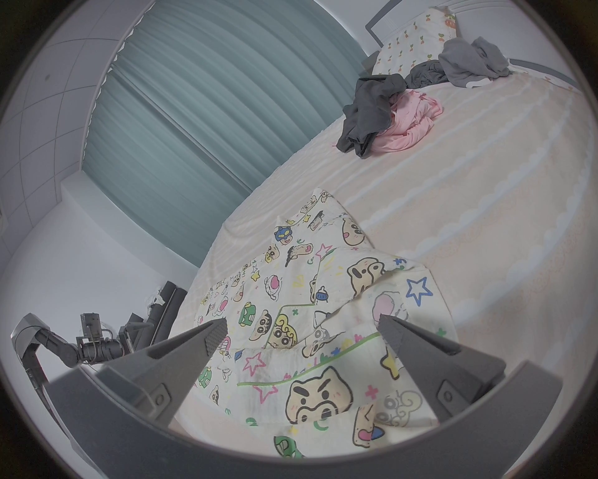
(1) what is distance between the point at (205, 143) and the point at (221, 141)
(Unit: cm)
Solution: 17
(2) For the point at (205, 143) and the point at (334, 135), how much farther from the camera is the first (cm)?
Solution: 59
(3) What's the distance from my viewpoint to the point at (298, 244) (cm)?
Solution: 29
(4) Give me the range from the camera to the point at (431, 183). (Unit: cm)
Solution: 17
(5) What distance is the point at (186, 277) from the camera at (cm)?
Solution: 208
(6) How much distance separates the camera from the point at (218, 168) (cm)?
Solution: 144
(7) Where along the depth axis is the point at (221, 141), counting from the camera (cm)?
Solution: 128
(8) Calculate the distance from the point at (334, 135) to the point at (186, 277). (Unit: cm)
Solution: 255
